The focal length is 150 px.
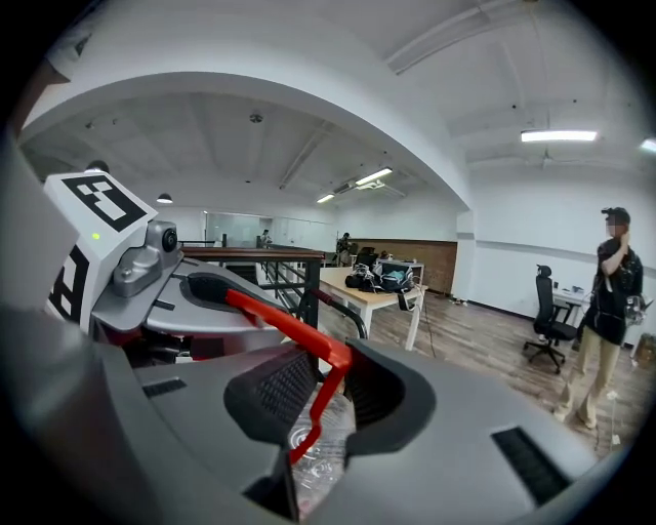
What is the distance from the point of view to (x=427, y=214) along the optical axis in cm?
384.7

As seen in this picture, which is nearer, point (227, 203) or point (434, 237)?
point (434, 237)

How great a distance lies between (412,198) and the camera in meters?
4.214

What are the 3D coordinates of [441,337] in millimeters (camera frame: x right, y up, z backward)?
(1512, -998, -1680)

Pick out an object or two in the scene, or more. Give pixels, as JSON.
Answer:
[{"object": "water jug", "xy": [320, 436]}]

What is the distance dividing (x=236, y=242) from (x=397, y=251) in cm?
668.8

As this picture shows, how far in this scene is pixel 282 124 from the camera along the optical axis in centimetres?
263.9

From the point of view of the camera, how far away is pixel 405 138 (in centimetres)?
128.2

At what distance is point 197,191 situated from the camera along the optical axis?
15.720 feet

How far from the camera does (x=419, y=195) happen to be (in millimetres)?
3991

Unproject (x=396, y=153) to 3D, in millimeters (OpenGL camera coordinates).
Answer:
(759, 1236, -1433)

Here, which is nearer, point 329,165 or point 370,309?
point 370,309

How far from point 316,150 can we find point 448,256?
441.5 centimetres

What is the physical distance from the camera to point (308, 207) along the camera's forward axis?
269.34 inches

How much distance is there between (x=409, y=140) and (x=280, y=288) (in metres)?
1.963

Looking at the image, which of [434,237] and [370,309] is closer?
[370,309]

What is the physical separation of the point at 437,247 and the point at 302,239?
17.202 ft

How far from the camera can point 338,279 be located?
4.740 feet
